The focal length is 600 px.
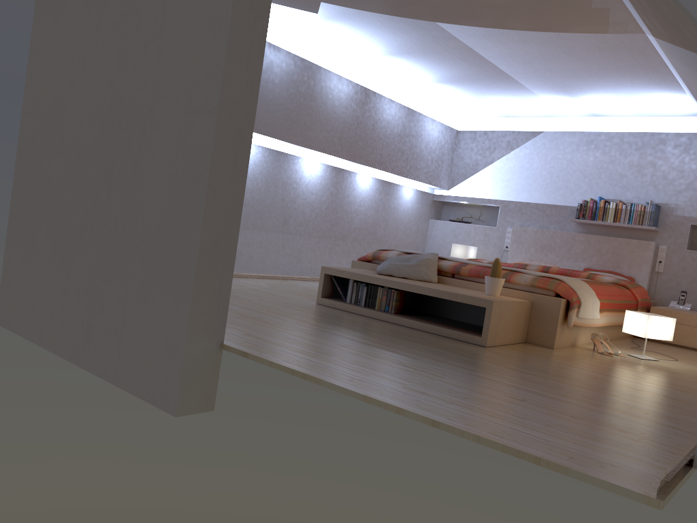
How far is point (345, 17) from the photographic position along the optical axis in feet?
16.6

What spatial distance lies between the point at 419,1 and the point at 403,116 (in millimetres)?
2753

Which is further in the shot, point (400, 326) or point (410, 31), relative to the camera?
point (410, 31)

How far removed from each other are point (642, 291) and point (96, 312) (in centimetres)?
493

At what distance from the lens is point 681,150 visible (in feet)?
21.5

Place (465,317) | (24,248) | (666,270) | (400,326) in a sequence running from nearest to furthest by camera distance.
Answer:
(24,248), (400,326), (465,317), (666,270)

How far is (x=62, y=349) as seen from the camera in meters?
3.37

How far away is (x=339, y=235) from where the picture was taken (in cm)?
701

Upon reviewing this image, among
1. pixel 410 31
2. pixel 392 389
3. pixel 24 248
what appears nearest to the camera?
pixel 392 389

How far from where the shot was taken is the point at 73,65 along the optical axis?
137 inches

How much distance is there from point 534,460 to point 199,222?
167 centimetres

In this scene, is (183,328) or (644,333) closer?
(183,328)

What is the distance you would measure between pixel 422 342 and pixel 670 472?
1997 millimetres

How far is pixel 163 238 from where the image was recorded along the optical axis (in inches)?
111

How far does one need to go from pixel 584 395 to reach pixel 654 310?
3414 millimetres

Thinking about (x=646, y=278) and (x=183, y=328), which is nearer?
(x=183, y=328)

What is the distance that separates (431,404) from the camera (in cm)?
229

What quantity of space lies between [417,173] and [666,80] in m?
3.03

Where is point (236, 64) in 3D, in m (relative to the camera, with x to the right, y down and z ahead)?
(-0.49, -0.87, 2.66)

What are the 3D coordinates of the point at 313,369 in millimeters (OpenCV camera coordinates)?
(-150, 462, 2584)

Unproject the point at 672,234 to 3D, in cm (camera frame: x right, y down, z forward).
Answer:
(351, -29, 655)

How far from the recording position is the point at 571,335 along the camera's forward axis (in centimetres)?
450

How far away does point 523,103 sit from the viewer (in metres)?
7.03
